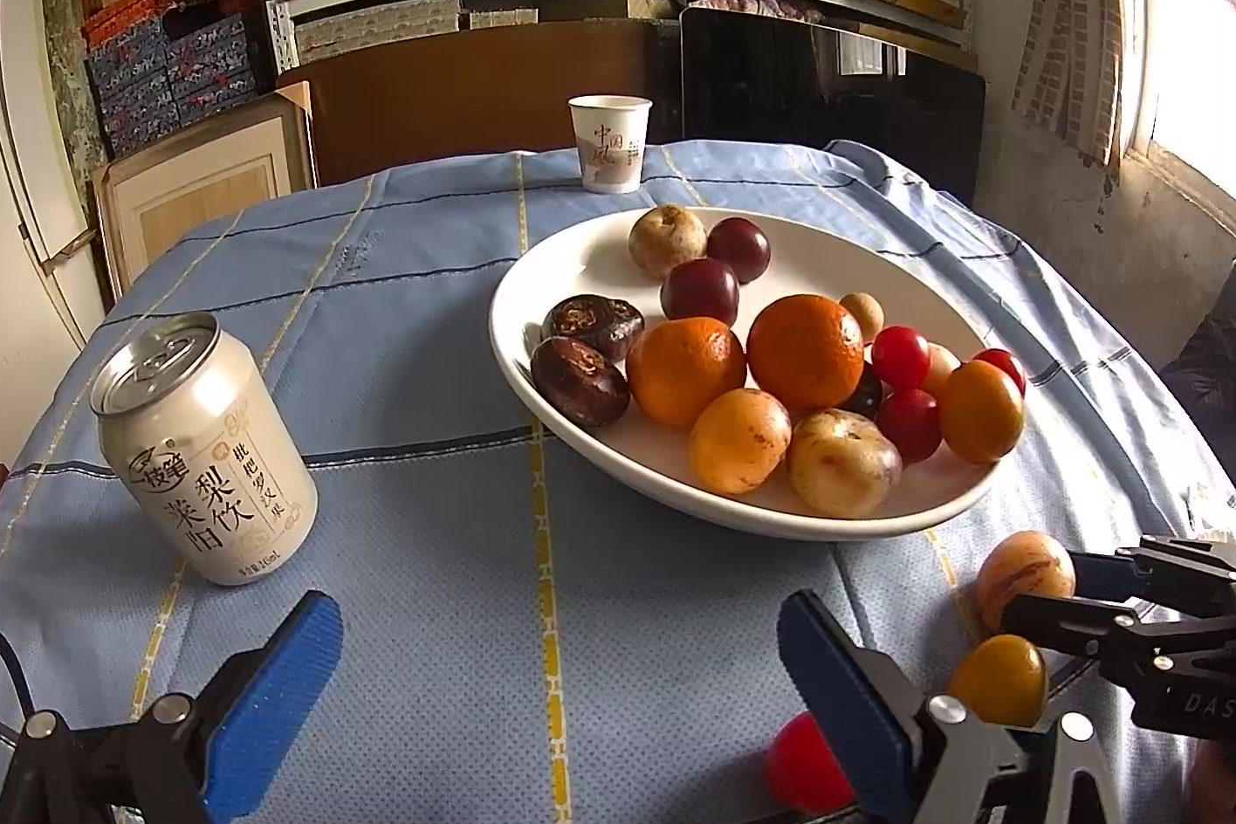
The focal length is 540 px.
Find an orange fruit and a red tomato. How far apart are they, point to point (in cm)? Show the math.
Orange fruit: pixel (685, 362), depth ≈ 18.5 cm
Red tomato: pixel (898, 351), depth ≈ 18.6 cm
Gap across the image ≈ 9.5 cm
Depth gap = 18.6 - 18.5 = 0.1 cm
Total distance = sqrt(gap across the image^2 + depth gap^2) = sqrt(9.5^2 + 0.1^2) = 9.5 cm
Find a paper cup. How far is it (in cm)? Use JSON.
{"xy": [612, 127], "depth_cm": 39.1}
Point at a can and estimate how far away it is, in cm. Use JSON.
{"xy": [195, 437], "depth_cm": 13.4}
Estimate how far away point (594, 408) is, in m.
0.194
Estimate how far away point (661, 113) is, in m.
1.083
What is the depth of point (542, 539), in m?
0.192
